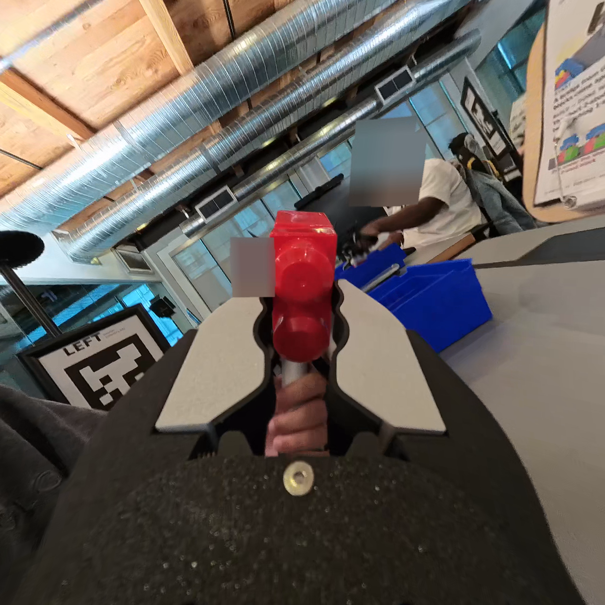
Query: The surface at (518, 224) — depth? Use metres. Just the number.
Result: 1.13
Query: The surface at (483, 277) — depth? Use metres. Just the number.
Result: 0.55
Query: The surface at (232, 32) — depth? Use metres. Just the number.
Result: 2.61
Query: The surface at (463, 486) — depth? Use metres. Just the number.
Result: 0.05
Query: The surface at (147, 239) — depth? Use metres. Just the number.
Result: 4.61
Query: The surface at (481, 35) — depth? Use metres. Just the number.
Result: 4.41
